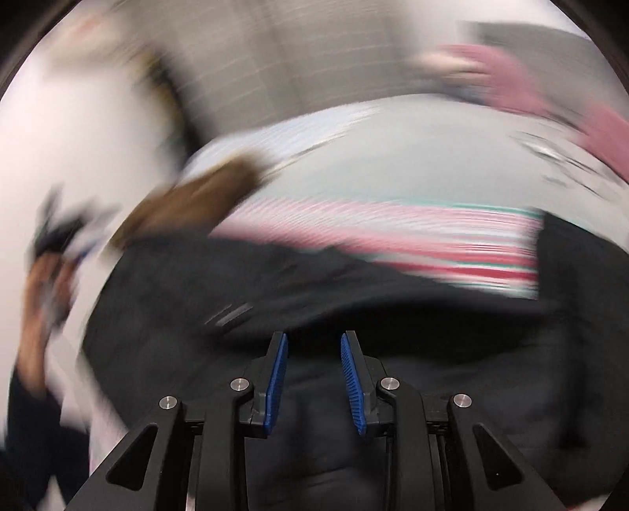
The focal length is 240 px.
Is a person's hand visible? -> Yes, a hand is visible at the left side.
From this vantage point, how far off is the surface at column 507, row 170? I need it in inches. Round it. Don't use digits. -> seventeen inches
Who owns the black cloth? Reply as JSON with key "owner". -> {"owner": "can't tell from the photo"}
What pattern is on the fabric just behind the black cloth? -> It has stripes in red, pink, white and green.
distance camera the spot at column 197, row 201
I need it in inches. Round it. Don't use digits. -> twenty inches
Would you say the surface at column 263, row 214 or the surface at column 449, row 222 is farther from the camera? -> the surface at column 263, row 214
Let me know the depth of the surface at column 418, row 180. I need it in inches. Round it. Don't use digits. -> eighteen inches
